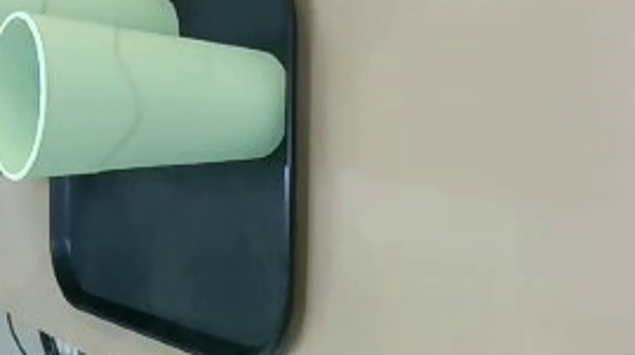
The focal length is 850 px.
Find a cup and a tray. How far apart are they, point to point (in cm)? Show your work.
Cup: pixel (85, 97), depth ≈ 40.8 cm
Tray: pixel (175, 255), depth ≈ 61.2 cm
Gap across the image ≈ 8.9 cm
Depth gap = 61.2 − 40.8 = 20.4 cm
Straight-line distance = √(gap across the image² + depth gap²) = √(8.9² + 20.4²) = 22.3 cm
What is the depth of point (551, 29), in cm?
34.5
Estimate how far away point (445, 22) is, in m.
0.394
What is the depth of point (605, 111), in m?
0.326
